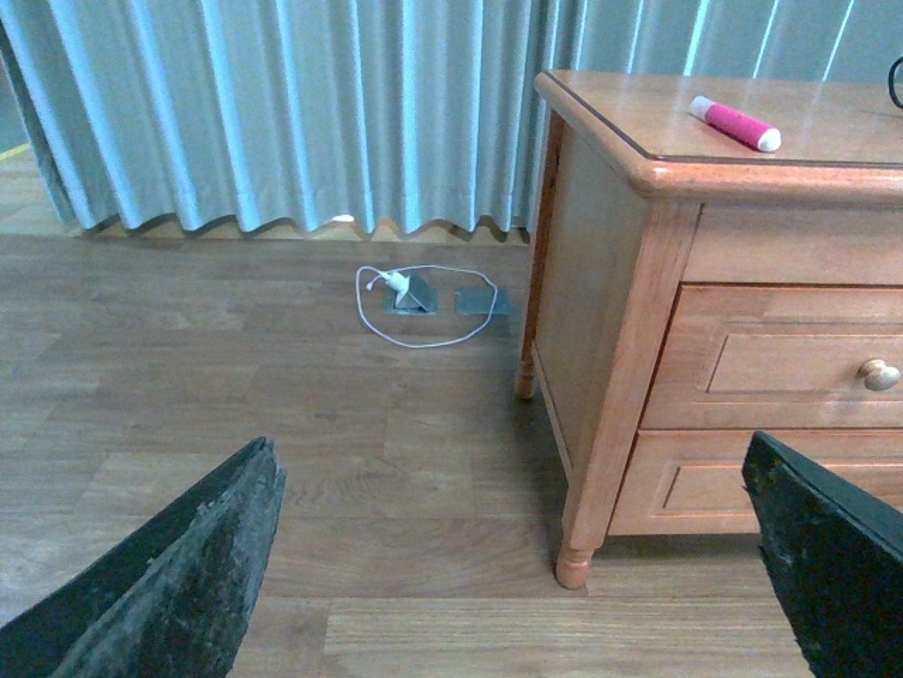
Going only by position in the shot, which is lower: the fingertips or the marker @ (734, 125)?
the fingertips

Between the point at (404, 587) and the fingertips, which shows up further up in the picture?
the fingertips

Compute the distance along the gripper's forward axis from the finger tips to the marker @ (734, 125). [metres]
~0.368 m

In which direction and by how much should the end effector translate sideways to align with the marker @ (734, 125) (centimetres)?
right 20.4 cm

